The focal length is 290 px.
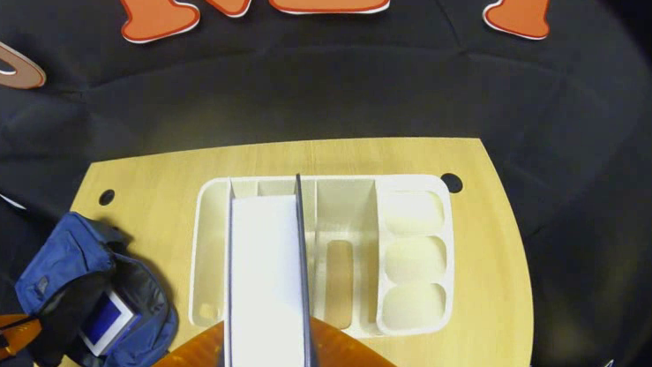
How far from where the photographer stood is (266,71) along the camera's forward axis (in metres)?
0.425

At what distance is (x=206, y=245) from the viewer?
1.282ft

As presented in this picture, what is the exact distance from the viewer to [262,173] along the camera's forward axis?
2.014 feet

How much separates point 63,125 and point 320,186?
0.630m

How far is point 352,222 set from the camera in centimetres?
49.0

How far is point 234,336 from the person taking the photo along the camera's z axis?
99mm

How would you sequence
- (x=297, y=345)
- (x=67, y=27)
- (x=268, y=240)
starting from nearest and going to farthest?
1. (x=297, y=345)
2. (x=268, y=240)
3. (x=67, y=27)

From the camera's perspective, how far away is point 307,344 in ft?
0.327

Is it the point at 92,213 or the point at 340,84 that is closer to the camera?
the point at 340,84

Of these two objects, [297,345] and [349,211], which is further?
[349,211]

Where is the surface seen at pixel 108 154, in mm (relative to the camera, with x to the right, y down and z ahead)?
(-598, -107, 608)

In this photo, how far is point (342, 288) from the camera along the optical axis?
46.0 centimetres

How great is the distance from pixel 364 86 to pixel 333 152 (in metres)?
0.209

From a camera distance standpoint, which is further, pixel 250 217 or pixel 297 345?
pixel 250 217

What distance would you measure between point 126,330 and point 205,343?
1.461 feet

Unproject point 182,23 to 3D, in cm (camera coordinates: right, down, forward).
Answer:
(-18.3, -26.8, 30.0)

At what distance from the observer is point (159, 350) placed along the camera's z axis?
332mm

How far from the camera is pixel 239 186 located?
395 millimetres

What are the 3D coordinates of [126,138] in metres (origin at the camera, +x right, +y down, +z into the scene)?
(-0.473, -0.136, 0.548)

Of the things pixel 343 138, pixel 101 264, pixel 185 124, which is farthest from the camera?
pixel 343 138

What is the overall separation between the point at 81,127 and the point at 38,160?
303 mm

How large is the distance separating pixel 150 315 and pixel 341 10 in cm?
64.7

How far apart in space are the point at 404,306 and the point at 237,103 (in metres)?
0.473
